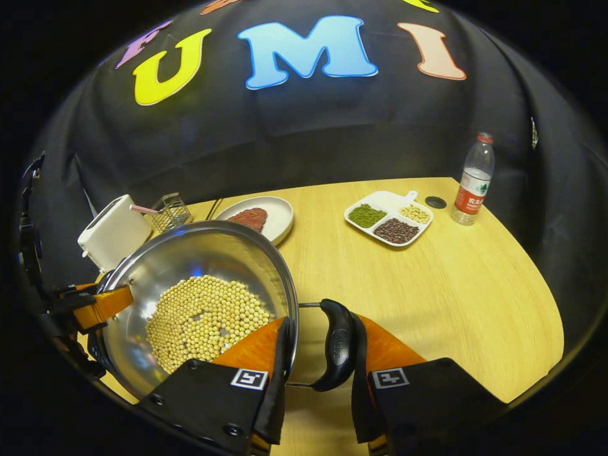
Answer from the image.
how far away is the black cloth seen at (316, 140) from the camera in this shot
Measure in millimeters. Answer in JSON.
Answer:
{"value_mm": 523}
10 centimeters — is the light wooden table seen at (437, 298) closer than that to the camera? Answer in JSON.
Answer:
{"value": false}
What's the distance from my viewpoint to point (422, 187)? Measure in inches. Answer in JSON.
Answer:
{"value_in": 19.3}
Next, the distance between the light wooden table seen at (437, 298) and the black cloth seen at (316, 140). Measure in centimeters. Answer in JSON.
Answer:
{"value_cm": 51.7}
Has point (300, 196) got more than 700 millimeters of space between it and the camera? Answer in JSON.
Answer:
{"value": false}
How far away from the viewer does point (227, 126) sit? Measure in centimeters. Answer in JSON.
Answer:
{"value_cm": 50.5}
